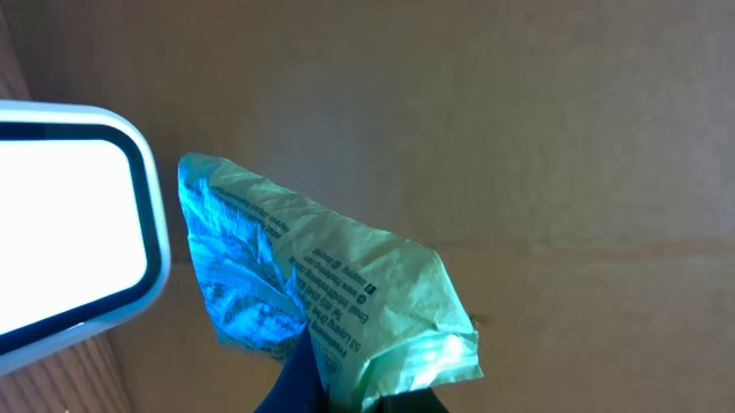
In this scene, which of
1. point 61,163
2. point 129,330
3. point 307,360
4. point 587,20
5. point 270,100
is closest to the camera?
point 307,360

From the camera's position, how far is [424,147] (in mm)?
189

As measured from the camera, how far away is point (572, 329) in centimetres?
19.6

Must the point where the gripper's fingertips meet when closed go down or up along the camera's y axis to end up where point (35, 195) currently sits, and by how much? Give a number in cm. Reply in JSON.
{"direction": "up", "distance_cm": 3.8}

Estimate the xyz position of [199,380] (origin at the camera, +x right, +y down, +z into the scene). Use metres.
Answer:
(-0.108, 0.115, 0.243)

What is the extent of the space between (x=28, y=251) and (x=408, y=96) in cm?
16.3

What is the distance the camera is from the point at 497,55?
174mm

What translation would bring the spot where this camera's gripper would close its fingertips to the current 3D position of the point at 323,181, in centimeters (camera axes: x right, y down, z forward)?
(-2.2, -4.7, 10.7)

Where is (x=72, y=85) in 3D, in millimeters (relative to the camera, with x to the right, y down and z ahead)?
(-172, -70, 218)

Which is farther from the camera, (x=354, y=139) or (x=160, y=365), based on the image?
(x=160, y=365)

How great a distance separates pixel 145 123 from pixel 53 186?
95 mm

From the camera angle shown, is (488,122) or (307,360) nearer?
(307,360)

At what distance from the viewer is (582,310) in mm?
193

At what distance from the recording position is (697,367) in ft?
0.623

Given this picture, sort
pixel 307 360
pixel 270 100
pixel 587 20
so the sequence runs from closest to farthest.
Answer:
pixel 307 360, pixel 587 20, pixel 270 100

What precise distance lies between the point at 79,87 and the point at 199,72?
80 mm

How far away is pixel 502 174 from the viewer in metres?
0.185

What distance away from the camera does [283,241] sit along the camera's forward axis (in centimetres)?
9.4

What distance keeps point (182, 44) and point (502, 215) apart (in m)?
0.193

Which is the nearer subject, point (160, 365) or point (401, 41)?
point (401, 41)

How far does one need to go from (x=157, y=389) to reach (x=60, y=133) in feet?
0.642

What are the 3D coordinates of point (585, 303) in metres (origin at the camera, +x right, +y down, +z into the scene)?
(0.115, 0.051, 0.192)

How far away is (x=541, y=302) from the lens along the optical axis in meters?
0.196

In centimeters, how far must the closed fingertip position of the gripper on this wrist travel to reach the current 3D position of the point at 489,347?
13.8

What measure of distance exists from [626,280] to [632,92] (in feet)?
0.301

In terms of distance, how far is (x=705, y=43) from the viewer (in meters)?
0.160

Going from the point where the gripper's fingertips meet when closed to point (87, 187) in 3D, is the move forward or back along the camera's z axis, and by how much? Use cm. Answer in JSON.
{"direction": "forward", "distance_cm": 4.3}
